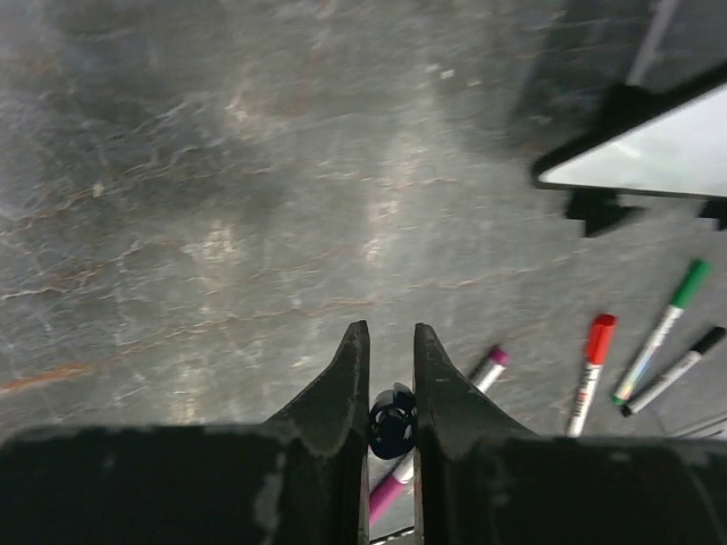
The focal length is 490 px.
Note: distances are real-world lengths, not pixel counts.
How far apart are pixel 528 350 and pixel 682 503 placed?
29.0 cm

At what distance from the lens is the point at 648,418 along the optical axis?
50.1 centimetres

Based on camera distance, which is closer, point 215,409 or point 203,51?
point 203,51

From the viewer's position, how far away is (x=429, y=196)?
0.205m

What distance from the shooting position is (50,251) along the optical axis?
148 mm

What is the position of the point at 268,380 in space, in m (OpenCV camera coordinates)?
(-0.040, 0.046, 0.214)

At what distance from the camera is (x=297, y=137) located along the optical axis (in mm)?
166

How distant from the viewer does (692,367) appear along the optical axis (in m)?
0.488

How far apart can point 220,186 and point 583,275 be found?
0.741ft

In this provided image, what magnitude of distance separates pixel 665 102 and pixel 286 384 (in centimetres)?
17.8

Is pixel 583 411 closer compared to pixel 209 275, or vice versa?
pixel 209 275

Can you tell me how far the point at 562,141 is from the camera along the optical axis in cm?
22.6

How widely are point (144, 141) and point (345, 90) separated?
0.210ft

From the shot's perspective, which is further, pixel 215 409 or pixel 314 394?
pixel 215 409

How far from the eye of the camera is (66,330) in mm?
162

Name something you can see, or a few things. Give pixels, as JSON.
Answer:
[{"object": "small dark blue cap", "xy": [392, 421]}]

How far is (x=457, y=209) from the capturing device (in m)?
0.215

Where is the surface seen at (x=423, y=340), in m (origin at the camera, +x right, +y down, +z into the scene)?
(0.016, 0.018, 0.127)
